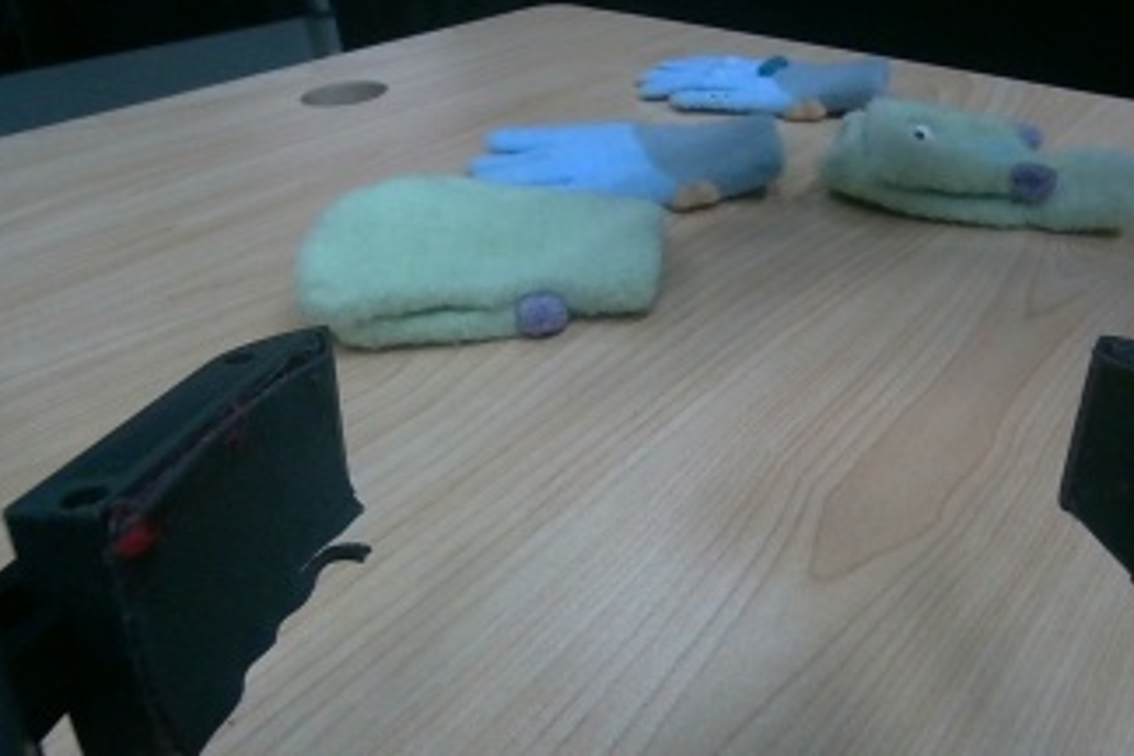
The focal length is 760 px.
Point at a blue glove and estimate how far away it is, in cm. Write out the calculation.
Location: (680, 166)
Edges: (470, 172), (781, 160)
Size in pixels = sqrt((781 - 470)^2 + (172 - 160)^2) = 311 px
True size ≈ 13.1 cm
Depth = focal length * true size / size in pixels = 760 * 13.1 / 311 = 32.0 cm
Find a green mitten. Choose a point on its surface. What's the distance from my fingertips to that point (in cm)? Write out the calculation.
Where the fingertips would meet: pixel (698, 387), depth ≈ 11.4 cm
Green mitten: pixel (446, 257), depth ≈ 23.1 cm
Ahead = object depth - fingertip depth = 23.1 - 11.4 = 11.7 cm
Right of the fingertips ≈ -6.6 cm
Down from the fingertips ≈ -3.2 cm
Distance = sqrt(ahead^2 + right^2 + down^2) = sqrt(11.7^2 + (-6.6)^2 + (-3.2)^2) = 13.8 cm
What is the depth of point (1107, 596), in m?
0.151
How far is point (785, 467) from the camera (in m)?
0.183
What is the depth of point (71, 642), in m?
0.057
